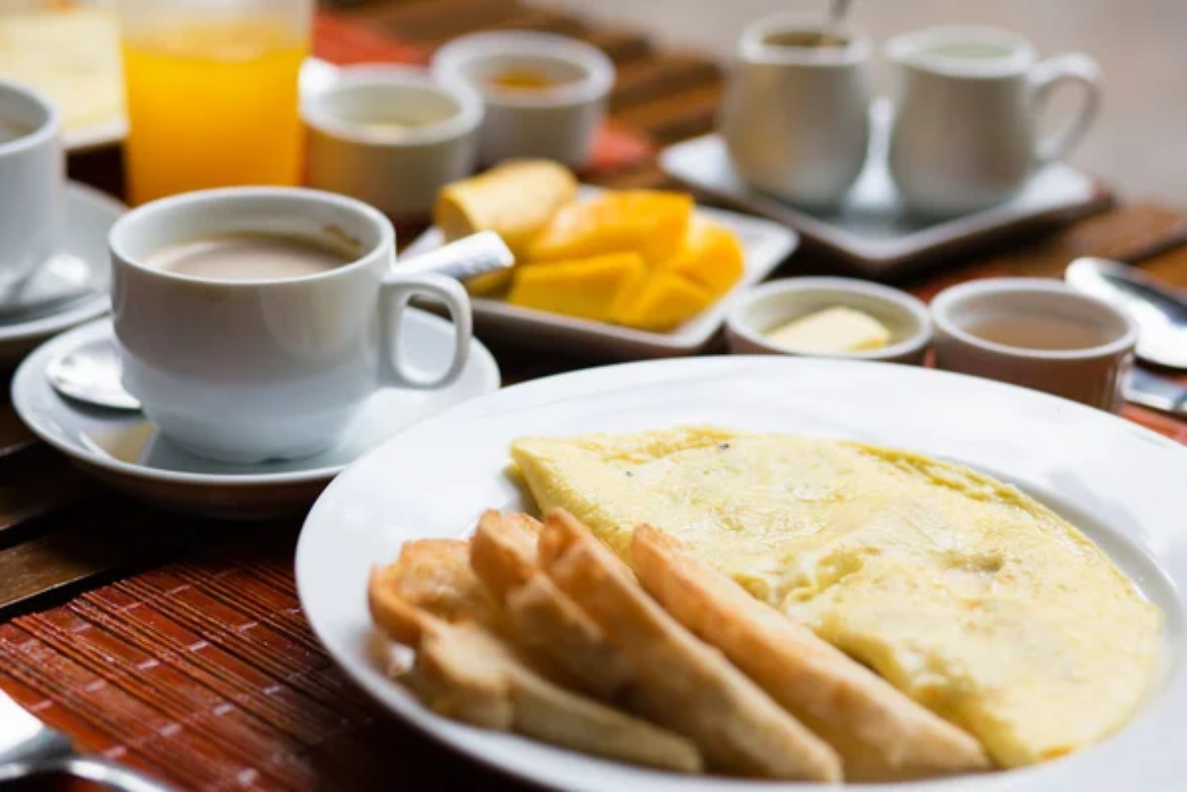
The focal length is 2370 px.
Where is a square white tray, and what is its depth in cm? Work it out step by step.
Pixel: (881, 206)
Edges: (663, 167), (1106, 198)
Size in the image = √((1106 - 663)² + (198 - 167)²) = 444 px
Physical size ≈ 17.3 cm
Distance = focal length · physical size / size in the image = 2370 · 17.3 / 444 = 92.3 cm
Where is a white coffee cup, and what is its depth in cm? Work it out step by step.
Pixel: (268, 327)
Edges: (117, 323), (469, 327)
Size in the image = √((469 - 117)² + (327 - 323)²) = 352 px
Physical size ≈ 10.3 cm
Distance = focal length · physical size / size in the image = 2370 · 10.3 / 352 = 69.3 cm
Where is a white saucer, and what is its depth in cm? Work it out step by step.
Pixel: (214, 480)
Edges: (44, 440), (495, 389)
Size in the image = √((495 - 44)² + (440 - 389)²) = 454 px
Physical size ≈ 13.6 cm
Distance = focal length · physical size / size in the image = 2370 · 13.6 / 454 = 71.0 cm
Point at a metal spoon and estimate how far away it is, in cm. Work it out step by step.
Pixel: (105, 367)
Edges: (54, 387), (505, 244)
Size in the image = √((505 - 54)² + (387 - 244)²) = 473 px
Physical size ≈ 14.7 cm
Distance = focal length · physical size / size in the image = 2370 · 14.7 / 473 = 73.7 cm
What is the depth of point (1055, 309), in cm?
79.0
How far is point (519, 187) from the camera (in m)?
0.861
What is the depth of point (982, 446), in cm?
69.0
